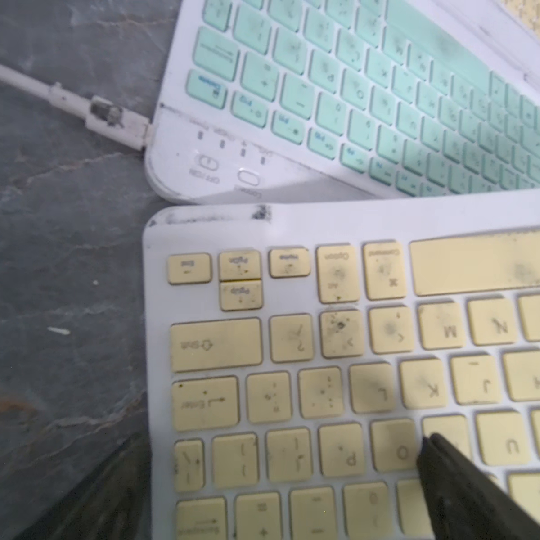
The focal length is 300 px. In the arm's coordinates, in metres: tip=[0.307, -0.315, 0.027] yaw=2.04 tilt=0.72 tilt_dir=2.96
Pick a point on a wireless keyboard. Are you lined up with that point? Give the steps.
Wireless keyboard: pixel (514, 321)
Spot straight below the gripper: (288, 443)
Gap right in the image ≈ 0.063 m
Gap up in the image ≈ 0.035 m
Image right, in the arm's axes = (cos(yaw), sin(yaw)) = (cos(2.04), sin(2.04)) = (-0.452, 0.892)
Image up, in the arm's axes = (-sin(yaw), cos(yaw)) = (-0.892, -0.452)
Move = gap right · image right + gap up · image up = 0.063 · (-0.452, 0.892) + 0.035 · (-0.892, -0.452) = (-0.060, 0.040) m
New position = tip + move = (0.307, -0.315) + (-0.060, 0.040) = (0.247, -0.275) m
Length of the move = √((-0.060)² + 0.040²) = 0.072 m
Lined up (within 0.02 m)? 0.072 ≥ 0.02, so no
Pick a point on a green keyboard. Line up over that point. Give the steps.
Green keyboard: pixel (349, 77)
Spot straight below the gripper: (288, 443)
Gap right in the image ≈ 0.041 m
Gap up in the image ≈ 0.138 m
Image right, in the arm's axes = (cos(yaw), sin(yaw)) = (cos(2.04), sin(2.04)) = (-0.452, 0.892)
Image up, in the arm's axes = (-sin(yaw), cos(yaw)) = (-0.892, -0.452)
Move = gap right · image right + gap up · image up = 0.041 · (-0.452, 0.892) + 0.138 · (-0.892, -0.452) = (-0.142, -0.026) m
New position = tip + move = (0.307, -0.315) + (-0.142, -0.026) = (0.165, -0.341) m
Length of the move = √((-0.142)² + (-0.026)²) = 0.144 m
Lined up already (within 0.02 m)? 0.144 ≥ 0.02, so no
